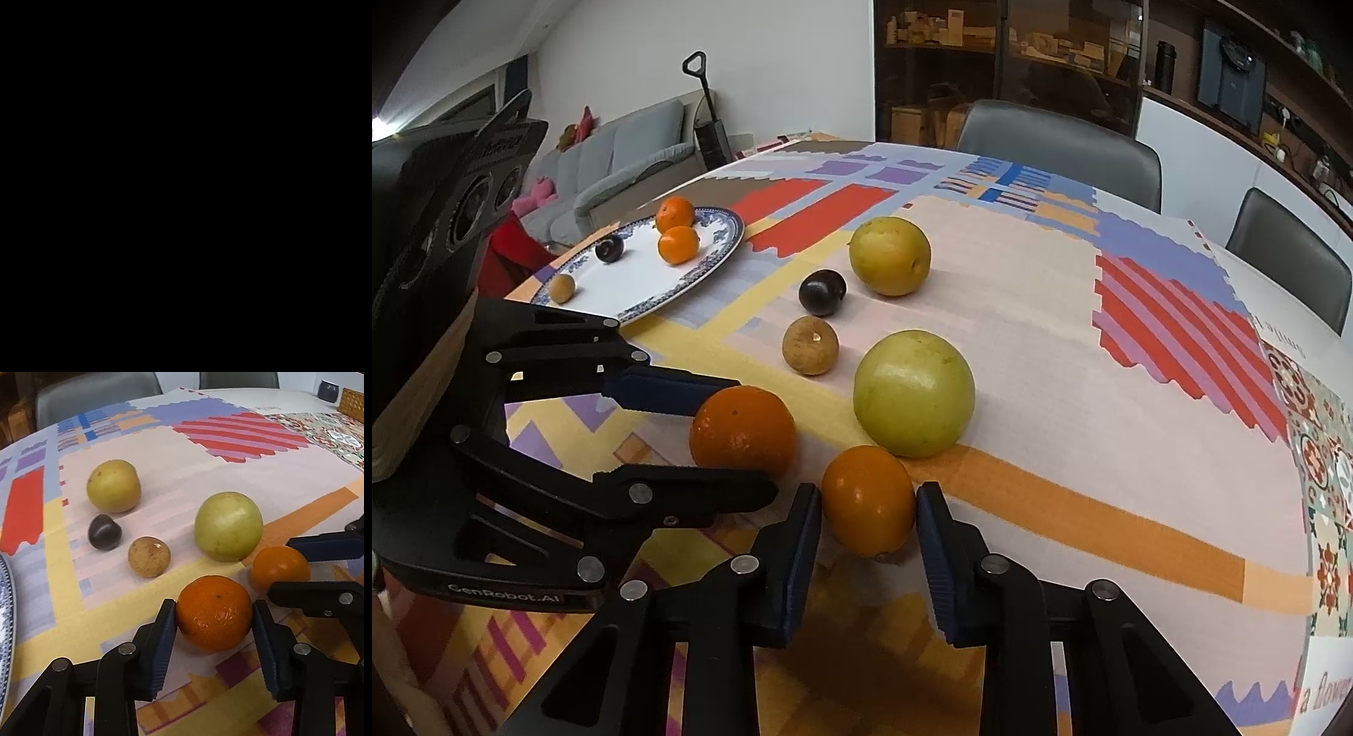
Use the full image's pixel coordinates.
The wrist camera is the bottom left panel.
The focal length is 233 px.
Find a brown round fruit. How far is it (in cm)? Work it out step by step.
Location: (148, 556)
Edge pixels: (127, 557), (171, 557)
Size in pixels = 171 - 127 = 44 px
Real size: about 2.9 cm
Depth = focal length * real size / size in pixels = 233 * 2.9 / 44 = 15.4 cm
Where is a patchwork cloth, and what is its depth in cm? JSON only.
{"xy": [292, 471], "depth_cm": 26.7}
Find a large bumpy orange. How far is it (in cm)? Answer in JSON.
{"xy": [214, 613], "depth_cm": 10.3}
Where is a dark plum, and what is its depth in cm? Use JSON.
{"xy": [104, 532], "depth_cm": 15.8}
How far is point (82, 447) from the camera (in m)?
0.299
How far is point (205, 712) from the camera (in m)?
0.102
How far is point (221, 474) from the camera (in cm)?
24.8
